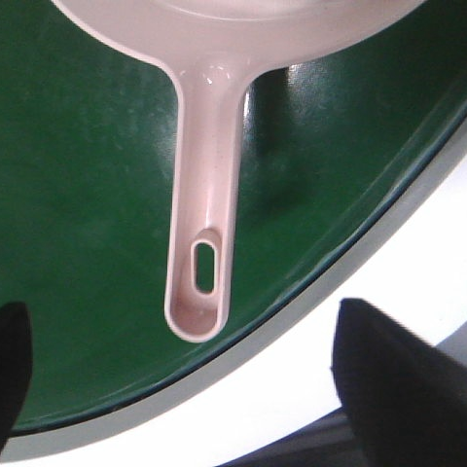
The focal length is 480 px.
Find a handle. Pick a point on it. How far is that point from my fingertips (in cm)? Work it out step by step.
Where the fingertips would meet: pixel (185, 332), depth: about 12.0 cm
Handle: pixel (210, 88), depth: about 21.7 cm
Ahead = object depth - fingertip depth = 21.7 - 12.0 = 9.7 cm
Right of the fingertips: about 1.1 cm
Down from the fingertips: about -8.6 cm
Straight-line distance = sqrt(ahead^2 + right^2 + down^2) = sqrt(9.7^2 + 1.1^2 + (-8.6)^2) = 13.0 cm
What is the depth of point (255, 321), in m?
0.331
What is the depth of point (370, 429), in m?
0.102
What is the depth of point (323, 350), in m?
0.282
